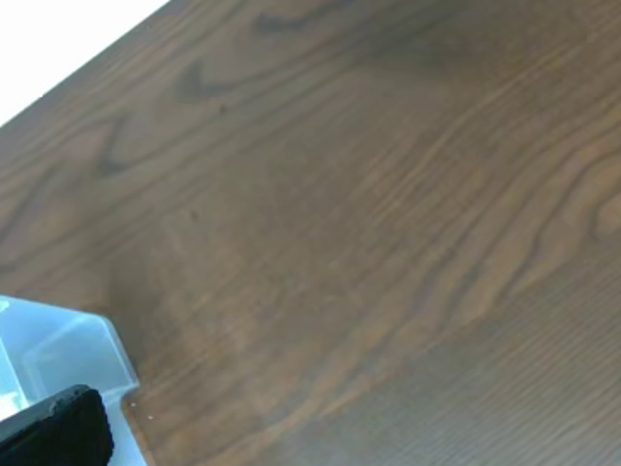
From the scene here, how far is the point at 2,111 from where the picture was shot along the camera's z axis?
484 millimetres

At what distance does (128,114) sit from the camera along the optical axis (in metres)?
0.464

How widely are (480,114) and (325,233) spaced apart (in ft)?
0.451

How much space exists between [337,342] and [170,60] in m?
0.265

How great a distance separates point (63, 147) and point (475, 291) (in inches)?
13.87

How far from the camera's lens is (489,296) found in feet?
1.163

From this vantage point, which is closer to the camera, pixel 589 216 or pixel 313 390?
pixel 589 216

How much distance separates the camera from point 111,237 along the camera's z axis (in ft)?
1.474

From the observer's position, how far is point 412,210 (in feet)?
1.246

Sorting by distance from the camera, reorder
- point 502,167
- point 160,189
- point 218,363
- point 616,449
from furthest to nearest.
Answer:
point 160,189
point 218,363
point 502,167
point 616,449

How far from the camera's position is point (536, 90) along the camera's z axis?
0.368 metres

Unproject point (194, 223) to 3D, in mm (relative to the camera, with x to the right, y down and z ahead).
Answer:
(-86, -7, 429)

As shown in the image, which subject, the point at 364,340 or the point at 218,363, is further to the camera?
the point at 218,363

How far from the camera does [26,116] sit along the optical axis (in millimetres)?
494

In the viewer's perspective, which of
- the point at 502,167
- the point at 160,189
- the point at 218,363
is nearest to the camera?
the point at 502,167

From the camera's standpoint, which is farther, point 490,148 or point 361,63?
point 361,63

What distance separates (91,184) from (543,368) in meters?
0.369

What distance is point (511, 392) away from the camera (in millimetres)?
340

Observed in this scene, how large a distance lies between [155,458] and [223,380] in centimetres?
7.6

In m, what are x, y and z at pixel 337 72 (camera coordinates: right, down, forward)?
(0.021, -0.121, 0.415)

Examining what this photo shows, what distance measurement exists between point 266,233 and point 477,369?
0.578 ft

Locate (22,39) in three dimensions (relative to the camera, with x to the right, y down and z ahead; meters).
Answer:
(-0.211, -0.143, 0.429)

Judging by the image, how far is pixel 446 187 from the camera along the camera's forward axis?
1.232ft
